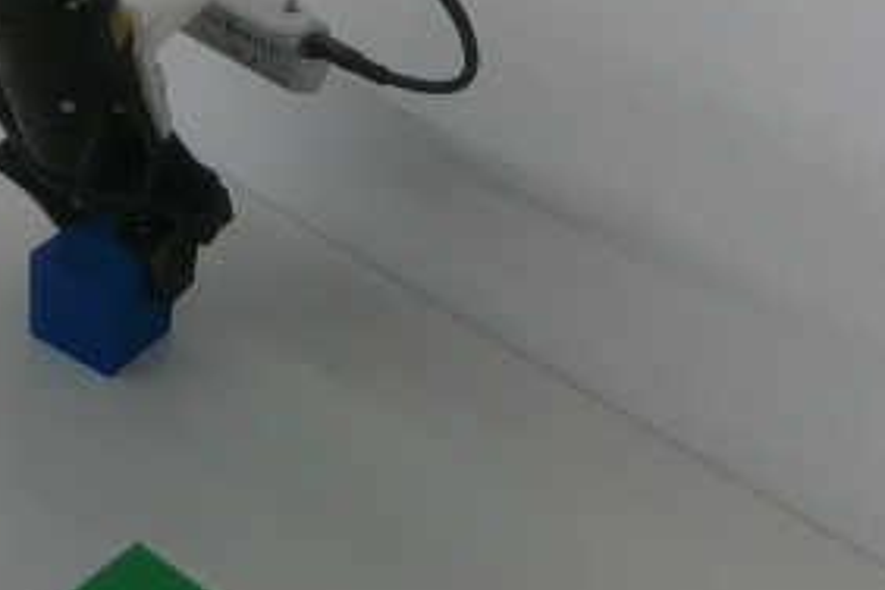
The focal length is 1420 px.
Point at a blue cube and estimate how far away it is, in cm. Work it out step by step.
Pixel: (101, 318)
Opposite edges: (49, 243), (127, 360)
Span in the image = √((127 - 49)² + (360 - 243)²) = 141 px
True span ≈ 7.1 cm
Distance from the camera = focal length · true span / span in the image = 1420 · 7.1 / 141 = 71.5 cm
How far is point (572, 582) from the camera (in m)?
0.647
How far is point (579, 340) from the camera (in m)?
0.733
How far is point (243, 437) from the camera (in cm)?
68.7
